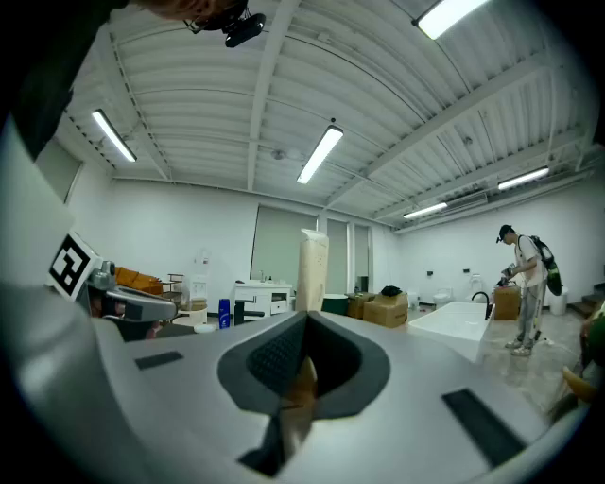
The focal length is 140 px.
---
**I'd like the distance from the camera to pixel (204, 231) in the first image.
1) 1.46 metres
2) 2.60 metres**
2

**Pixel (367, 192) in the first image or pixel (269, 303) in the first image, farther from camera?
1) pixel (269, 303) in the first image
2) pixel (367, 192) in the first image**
2

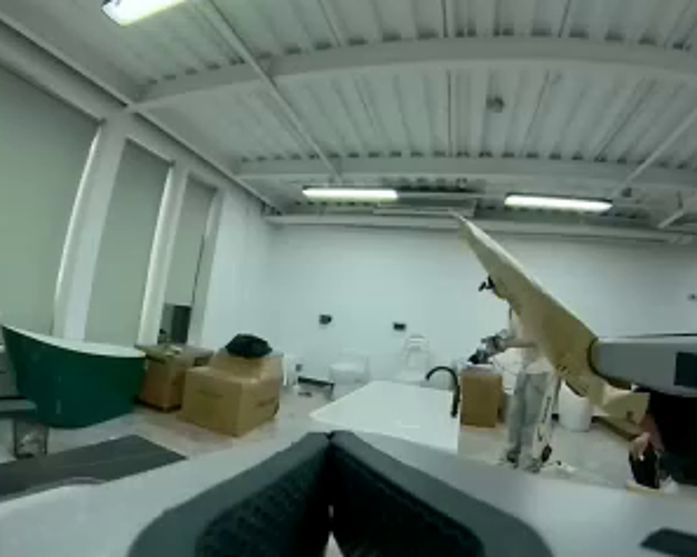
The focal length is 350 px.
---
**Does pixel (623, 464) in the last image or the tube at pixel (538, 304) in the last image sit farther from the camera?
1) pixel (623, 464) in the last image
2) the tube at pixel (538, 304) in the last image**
1

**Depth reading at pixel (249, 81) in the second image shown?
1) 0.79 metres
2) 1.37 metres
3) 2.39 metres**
3

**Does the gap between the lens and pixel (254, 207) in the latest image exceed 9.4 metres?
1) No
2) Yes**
1

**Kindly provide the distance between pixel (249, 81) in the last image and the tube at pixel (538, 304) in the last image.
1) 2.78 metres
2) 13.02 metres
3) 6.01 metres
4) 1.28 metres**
1

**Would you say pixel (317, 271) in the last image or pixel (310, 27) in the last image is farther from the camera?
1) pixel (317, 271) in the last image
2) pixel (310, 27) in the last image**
1

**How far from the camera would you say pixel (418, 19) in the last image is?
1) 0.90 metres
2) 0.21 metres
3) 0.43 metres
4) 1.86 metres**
4

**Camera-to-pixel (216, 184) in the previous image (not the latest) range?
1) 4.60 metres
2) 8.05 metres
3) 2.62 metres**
3

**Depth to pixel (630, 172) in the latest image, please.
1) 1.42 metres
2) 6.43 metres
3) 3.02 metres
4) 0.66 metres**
3

